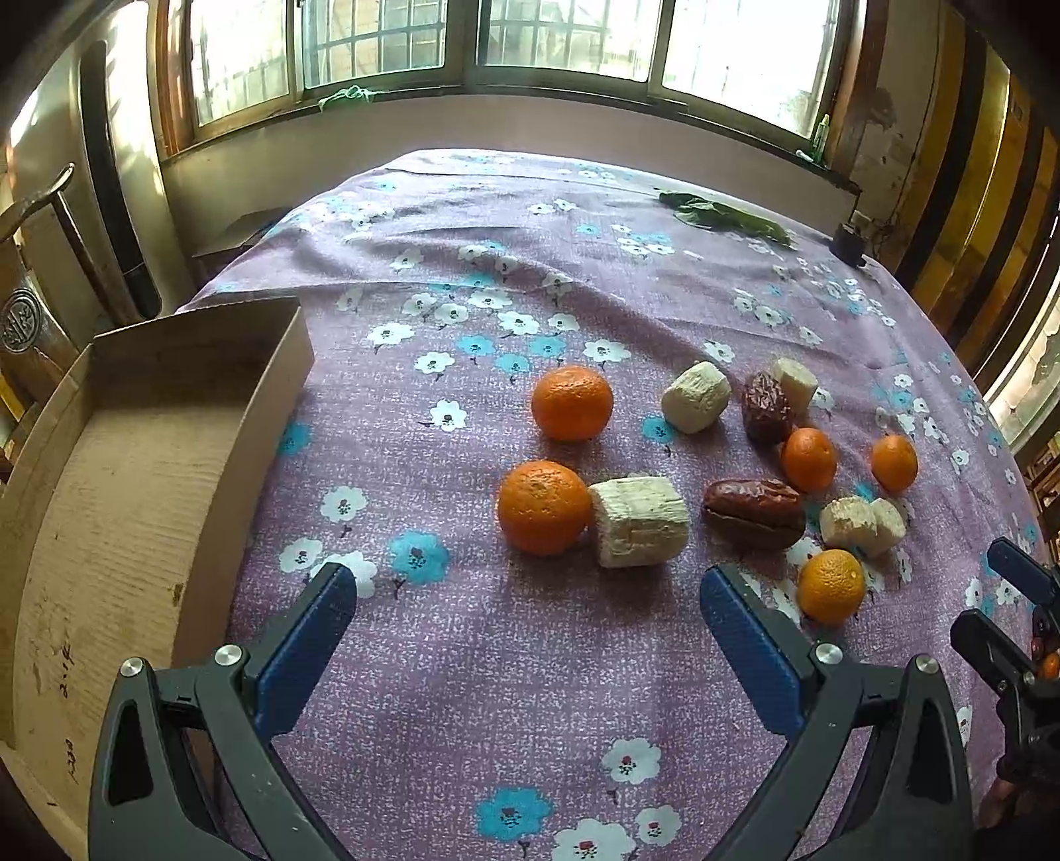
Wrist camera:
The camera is 14.7 cm above the table.
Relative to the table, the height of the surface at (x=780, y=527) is 2.0 cm.
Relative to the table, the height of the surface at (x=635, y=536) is 2.5 cm.
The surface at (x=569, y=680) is 0.0 cm above the table.
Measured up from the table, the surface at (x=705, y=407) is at 1.8 cm.
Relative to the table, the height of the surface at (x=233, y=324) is 3.8 cm.
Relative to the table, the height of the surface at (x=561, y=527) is 2.0 cm.
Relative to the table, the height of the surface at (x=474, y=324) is 0.0 cm.
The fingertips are 2.3 cm off the table.
